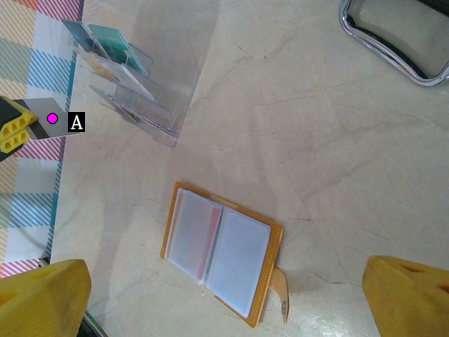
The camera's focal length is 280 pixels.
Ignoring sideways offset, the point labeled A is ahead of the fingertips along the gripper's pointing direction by 27.2 cm.
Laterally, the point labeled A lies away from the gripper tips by 21.7 cm to the left.
